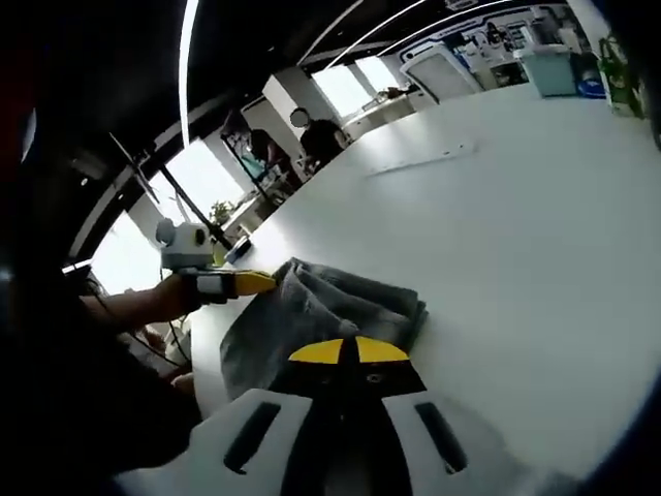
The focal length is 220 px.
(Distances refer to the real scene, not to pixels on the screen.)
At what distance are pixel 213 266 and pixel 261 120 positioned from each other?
15.876 ft

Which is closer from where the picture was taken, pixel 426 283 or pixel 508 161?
pixel 426 283

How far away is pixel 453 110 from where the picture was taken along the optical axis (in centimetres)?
56.3

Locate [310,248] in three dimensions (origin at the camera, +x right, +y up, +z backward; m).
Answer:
(-0.057, -0.016, -0.381)

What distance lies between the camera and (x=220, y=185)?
3.81 m

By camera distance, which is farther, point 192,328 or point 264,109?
point 264,109

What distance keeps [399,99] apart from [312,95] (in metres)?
2.11

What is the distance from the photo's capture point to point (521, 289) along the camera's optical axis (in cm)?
11.6

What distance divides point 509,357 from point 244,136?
6.888 ft

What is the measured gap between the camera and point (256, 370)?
0.528 ft

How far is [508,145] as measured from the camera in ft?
0.81

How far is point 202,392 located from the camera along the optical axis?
224 mm

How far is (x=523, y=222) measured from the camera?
0.15m

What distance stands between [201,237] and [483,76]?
163.77 inches

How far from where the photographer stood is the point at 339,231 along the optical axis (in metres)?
0.36

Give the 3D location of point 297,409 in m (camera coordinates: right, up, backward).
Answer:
(-0.013, -0.050, -0.048)

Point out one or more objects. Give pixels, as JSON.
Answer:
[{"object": "towel", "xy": [331, 305]}]
